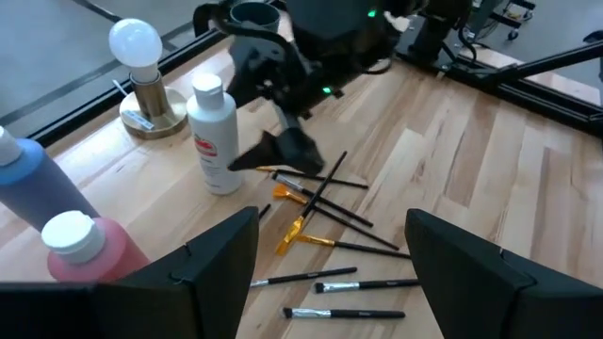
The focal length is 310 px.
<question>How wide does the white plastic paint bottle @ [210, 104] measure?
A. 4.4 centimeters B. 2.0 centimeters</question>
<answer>A</answer>
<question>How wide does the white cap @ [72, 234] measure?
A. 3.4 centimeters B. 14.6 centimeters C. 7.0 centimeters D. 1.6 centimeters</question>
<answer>A</answer>
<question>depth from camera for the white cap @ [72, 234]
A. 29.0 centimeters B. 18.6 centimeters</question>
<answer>B</answer>
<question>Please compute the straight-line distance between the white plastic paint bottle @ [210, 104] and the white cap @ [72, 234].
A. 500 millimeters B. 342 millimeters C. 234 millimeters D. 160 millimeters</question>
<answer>D</answer>
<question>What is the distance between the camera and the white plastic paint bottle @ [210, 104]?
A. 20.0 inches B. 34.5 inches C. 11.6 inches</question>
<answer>C</answer>
